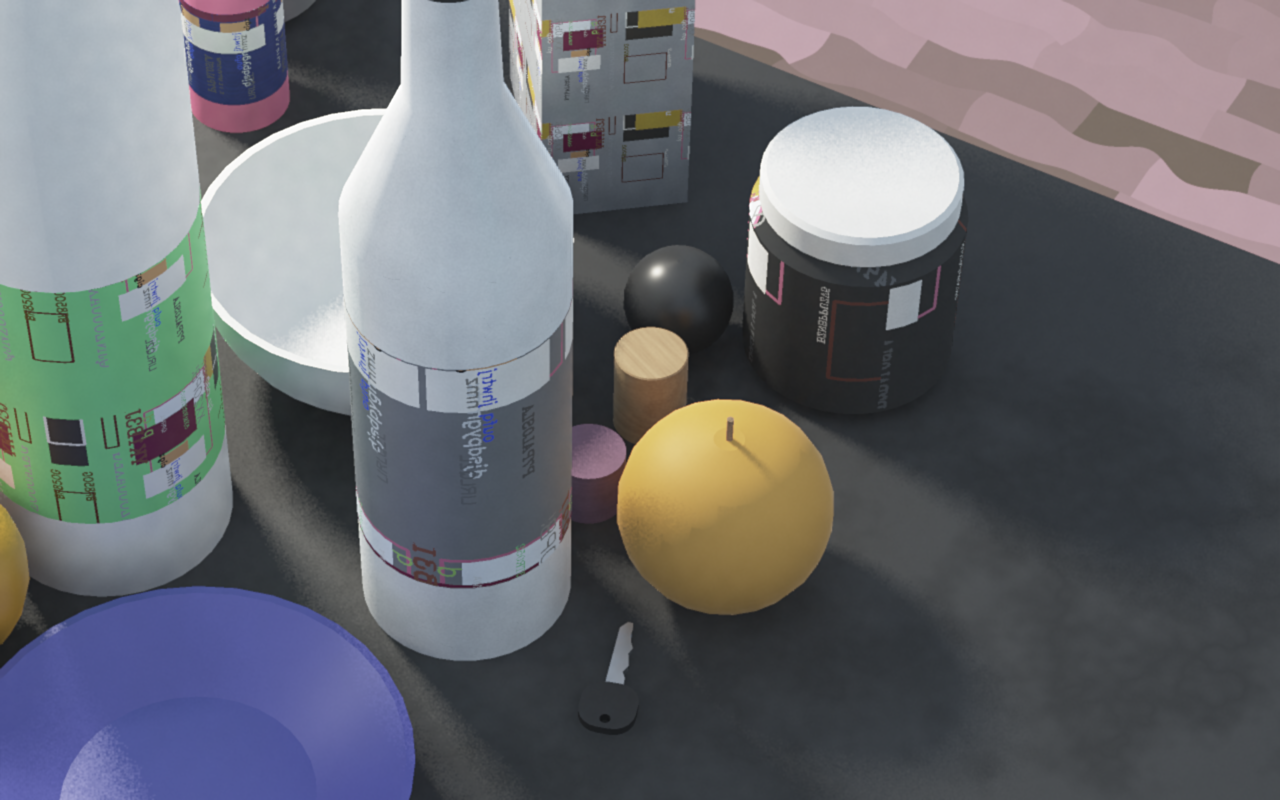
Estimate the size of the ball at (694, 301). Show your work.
Physical size ≈ 4.1 cm
Opposite edges: (630, 274), (730, 317)
Size in pixels = √((730 - 630)² + (317 - 274)²) = 109 px
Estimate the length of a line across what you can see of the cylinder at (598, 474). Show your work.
Physical size ≈ 3.6 cm
Opposite edges: (598, 521), (599, 425)
Size in pixels = √((599 - 598)² + (521 - 425)²) = 96 px
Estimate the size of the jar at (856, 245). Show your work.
Physical size ≈ 11.6 cm
Opposite edges: (846, 413), (865, 107)
Size in pixels = √((865 - 846)² + (413 - 107)²) = 307 px
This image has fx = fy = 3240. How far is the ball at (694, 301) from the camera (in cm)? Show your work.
Distance from the camera = focal length × physical size / size in pixels = 3240 × 4.1 / 109 = 121.9 cm
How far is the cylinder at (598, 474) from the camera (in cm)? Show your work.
Distance from the camera = focal length × physical size / size in pixels = 3240 × 3.6 / 96 = 121.5 cm
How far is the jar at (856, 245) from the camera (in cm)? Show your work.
Distance from the camera = focal length × physical size / size in pixels = 3240 × 11.6 / 307 = 122.4 cm
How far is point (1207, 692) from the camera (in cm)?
115.6
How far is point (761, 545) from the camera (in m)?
1.129
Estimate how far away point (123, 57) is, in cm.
101.3
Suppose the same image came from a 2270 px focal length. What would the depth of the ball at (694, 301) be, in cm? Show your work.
Distance from the camera = focal length × physical size / size in pixels = 2270 × 4.1 / 109 = 85.4 cm
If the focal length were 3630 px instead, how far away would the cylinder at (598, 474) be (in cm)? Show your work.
Distance from the camera = focal length × physical size / size in pixels = 3630 × 3.6 / 96 = 136.1 cm
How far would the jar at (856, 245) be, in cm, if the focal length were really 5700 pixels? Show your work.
Distance from the camera = focal length × physical size / size in pixels = 5700 × 11.6 / 307 = 215.4 cm
